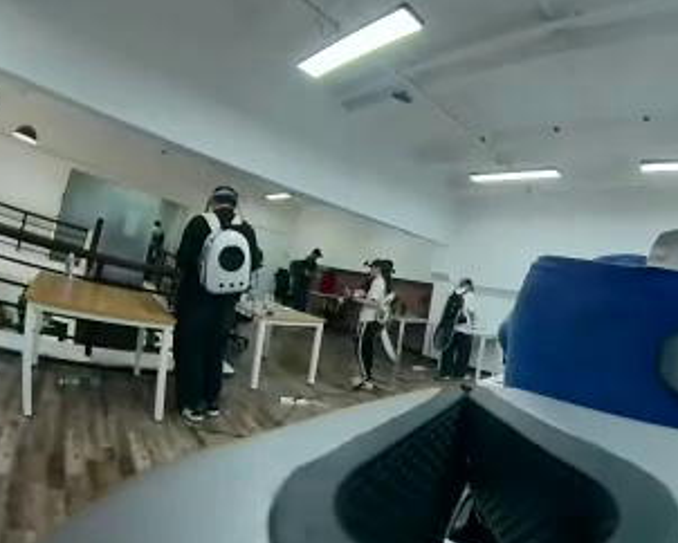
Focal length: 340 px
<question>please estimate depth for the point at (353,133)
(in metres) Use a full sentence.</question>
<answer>The camera sees the point at (353,133) at a depth of 4.497 metres.</answer>
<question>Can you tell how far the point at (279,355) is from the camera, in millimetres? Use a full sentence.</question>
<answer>The distance between the lens and the point at (279,355) is 5080 millimetres.</answer>
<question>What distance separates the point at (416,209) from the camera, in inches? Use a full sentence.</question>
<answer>Relative to the camera, the point at (416,209) sits at a depth of 214.2 inches.</answer>
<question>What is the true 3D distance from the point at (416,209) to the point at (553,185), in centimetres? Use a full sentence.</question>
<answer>Between the point at (416,209) and the point at (553,185), the distance is 228.2 centimetres.</answer>
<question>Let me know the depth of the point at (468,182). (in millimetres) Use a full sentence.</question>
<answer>The point at (468,182) has a depth from the camera of 5413 millimetres.</answer>
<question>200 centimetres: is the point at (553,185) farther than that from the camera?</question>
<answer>yes</answer>
